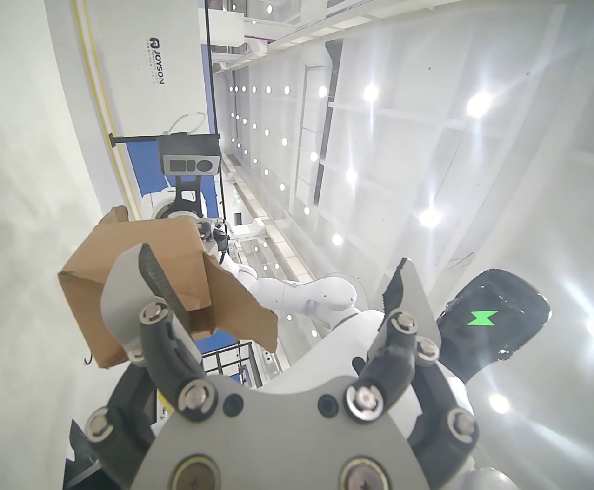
Operator: Could you estimate how far point (345, 354) is from the camera? Measure in m.
Robot: 0.43
Operator: Find the real distance, not the image one, between point (417, 251) and point (106, 344). Measure in m.
Robot: 4.74
Operator: Taking depth into account, what's the distance between point (465, 209) and point (308, 236)? Measure in m.
Robot: 3.81
Operator: Along the viewing direction, how far away is point (440, 174)? Measure in m.
Robot: 3.68
Operator: Give me the direct distance from point (440, 174) to point (306, 258). Measure in m.
Robot: 3.85
Operator: Which is the more distant of point (106, 344) and point (306, 258)?
Robot: point (306, 258)
Operator: Estimate depth: point (417, 251). Measure in m.
Robot: 4.23
